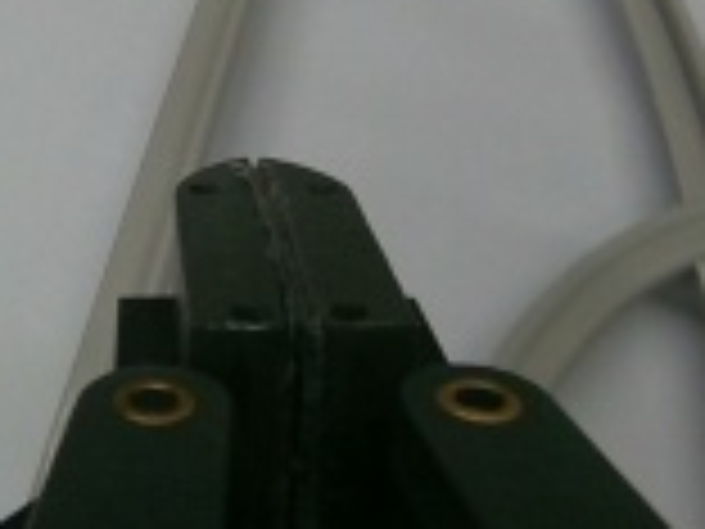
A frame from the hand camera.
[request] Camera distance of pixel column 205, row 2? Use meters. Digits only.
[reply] 0.193
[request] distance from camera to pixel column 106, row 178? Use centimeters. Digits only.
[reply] 17.4
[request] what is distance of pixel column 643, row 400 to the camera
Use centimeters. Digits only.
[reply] 16.0
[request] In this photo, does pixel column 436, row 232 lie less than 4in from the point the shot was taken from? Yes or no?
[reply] No
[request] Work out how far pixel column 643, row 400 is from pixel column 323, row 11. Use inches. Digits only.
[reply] 3.6
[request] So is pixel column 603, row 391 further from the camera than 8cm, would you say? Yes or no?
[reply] Yes
